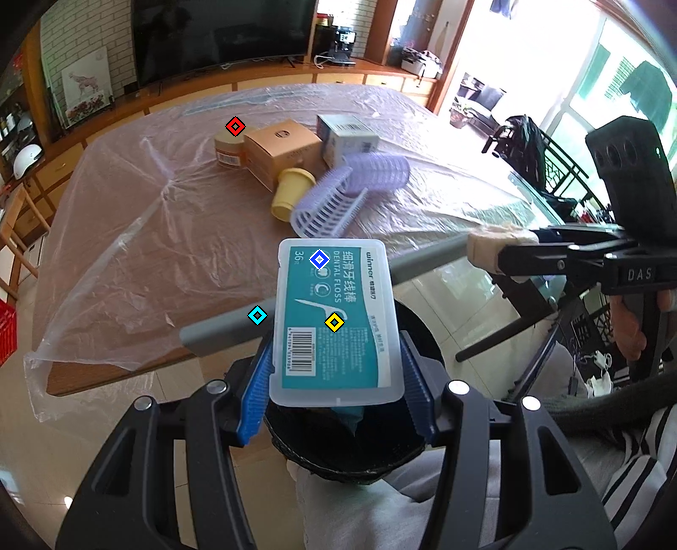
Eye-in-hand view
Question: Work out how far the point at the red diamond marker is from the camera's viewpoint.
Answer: About 24.2 centimeters.

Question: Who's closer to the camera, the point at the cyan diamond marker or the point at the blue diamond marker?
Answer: The point at the blue diamond marker.

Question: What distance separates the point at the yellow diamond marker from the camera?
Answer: About 10.5 centimeters.

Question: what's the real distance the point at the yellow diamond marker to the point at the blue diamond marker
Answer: About 3.2 centimeters.

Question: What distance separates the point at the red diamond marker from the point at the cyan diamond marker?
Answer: About 22.0 centimeters.

